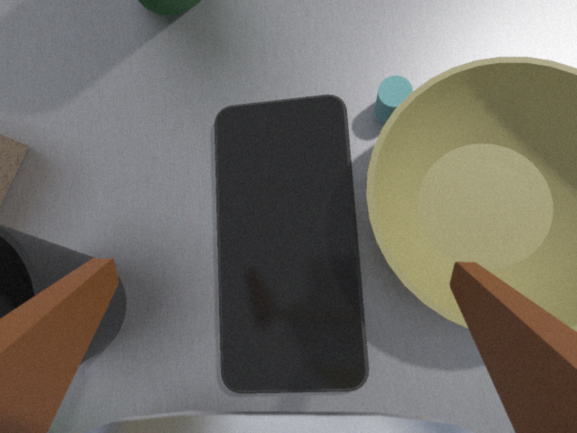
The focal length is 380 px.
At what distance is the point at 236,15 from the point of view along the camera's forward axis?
233 mm

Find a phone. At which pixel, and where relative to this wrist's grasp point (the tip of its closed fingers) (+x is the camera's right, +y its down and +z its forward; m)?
[288,249], offset (0.001, 0.001, 0.085)

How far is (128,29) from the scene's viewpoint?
9.53 inches

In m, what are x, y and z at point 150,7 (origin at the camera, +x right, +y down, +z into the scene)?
(-0.086, -0.130, 0.236)

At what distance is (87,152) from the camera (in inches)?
9.16

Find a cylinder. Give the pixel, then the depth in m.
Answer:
(391, 96), 0.191 m

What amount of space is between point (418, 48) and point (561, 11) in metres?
0.077

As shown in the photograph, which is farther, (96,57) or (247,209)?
(96,57)

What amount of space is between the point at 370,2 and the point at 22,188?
23.9 cm

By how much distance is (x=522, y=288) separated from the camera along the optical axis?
17.8 cm

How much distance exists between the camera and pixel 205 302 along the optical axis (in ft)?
0.686

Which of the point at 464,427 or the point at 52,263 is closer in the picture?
the point at 52,263

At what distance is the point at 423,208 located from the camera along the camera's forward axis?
197 mm

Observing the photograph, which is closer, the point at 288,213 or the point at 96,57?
the point at 288,213

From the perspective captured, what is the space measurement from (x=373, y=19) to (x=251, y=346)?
19.6cm

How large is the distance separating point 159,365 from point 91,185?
11.3 cm

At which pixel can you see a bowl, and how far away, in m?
(482, 182), 0.195 m

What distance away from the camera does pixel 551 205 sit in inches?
7.45

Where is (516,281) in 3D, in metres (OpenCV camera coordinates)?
(0.109, 0.031, 0.181)

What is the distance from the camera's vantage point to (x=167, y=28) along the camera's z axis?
0.238 m
